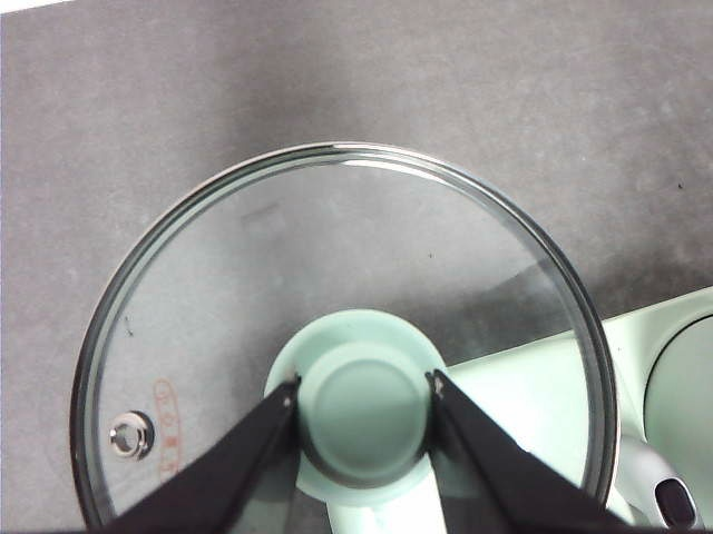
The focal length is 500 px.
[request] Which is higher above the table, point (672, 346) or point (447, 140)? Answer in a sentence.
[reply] Of point (672, 346) and point (447, 140), point (672, 346) is higher.
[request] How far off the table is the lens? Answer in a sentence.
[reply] The lens's height over the table is 38.4 cm.
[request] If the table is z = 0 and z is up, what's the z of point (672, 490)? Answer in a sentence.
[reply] Relative to the table, the height of point (672, 490) is 12.7 cm.
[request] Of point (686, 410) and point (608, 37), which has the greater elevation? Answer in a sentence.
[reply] The one that's higher is point (686, 410).
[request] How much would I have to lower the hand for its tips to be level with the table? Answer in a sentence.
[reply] The tool tip's height over the table is 25.8 cm.
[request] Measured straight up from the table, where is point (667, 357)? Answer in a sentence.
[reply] Relative to the table, the height of point (667, 357) is 6.1 cm.
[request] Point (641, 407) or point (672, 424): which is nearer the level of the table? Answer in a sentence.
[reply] The one that's lower is point (641, 407).
